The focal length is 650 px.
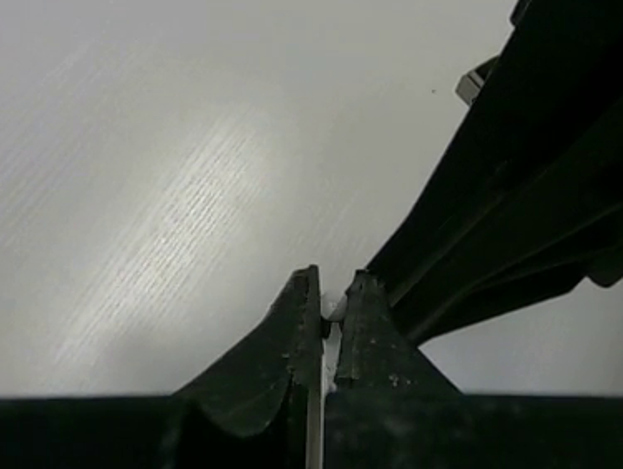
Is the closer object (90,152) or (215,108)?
(90,152)

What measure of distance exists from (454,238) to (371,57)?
40.7 cm

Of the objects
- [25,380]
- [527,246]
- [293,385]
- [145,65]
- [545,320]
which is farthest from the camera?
[545,320]

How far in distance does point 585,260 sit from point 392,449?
0.534 ft

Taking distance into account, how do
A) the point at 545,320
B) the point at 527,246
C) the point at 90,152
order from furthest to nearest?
the point at 545,320 > the point at 90,152 > the point at 527,246

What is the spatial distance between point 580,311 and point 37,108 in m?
0.443

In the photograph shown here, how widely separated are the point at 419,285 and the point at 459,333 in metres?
0.349

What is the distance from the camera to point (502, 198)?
0.145 m

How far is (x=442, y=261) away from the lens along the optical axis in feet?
0.502

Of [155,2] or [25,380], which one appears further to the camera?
[155,2]

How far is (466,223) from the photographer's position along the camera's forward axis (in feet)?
0.490

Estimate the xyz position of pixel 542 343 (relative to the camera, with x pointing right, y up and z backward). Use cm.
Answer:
(18.7, -8.8, -51.5)

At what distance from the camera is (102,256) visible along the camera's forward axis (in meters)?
0.408

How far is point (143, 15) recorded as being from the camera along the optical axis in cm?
46.3

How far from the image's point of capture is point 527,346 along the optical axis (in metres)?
0.509

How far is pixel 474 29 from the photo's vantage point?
0.586 m

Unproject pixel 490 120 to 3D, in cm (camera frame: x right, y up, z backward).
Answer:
(4.1, 2.6, -14.3)

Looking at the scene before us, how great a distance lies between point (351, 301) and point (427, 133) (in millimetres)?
428

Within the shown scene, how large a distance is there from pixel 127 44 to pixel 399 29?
9.04 inches

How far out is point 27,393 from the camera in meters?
0.374

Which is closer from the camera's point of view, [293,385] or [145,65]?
[293,385]

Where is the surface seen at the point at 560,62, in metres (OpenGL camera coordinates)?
(0.052, 0.036, -0.131)

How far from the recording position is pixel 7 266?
0.388m
